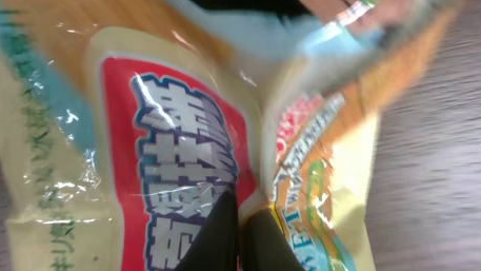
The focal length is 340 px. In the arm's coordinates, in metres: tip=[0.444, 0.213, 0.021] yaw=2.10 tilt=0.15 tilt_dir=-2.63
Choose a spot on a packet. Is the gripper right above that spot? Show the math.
Packet: at (183, 112)
Spot straight below the gripper: (239, 174)
Gap right in the image ≈ -0.018 m
Gap up in the image ≈ 0.020 m
Image right, in the arm's axes = (cos(yaw), sin(yaw)) = (cos(2.10), sin(2.10)) = (-0.505, 0.863)
Image up, in the arm's axes = (-sin(yaw), cos(yaw)) = (-0.863, -0.505)
Move = gap right × image right + gap up × image up = -0.018 × (-0.505, 0.863) + 0.020 × (-0.863, -0.505) = (-0.008, -0.026) m
Goal = tip + move = (0.444, 0.213) + (-0.008, -0.026) = (0.436, 0.187) m
Distance to move = √((-0.008)² + (-0.026)²) = 0.027 m
Lined up (within 0.02 m)? 0.027 ≥ 0.02, so no
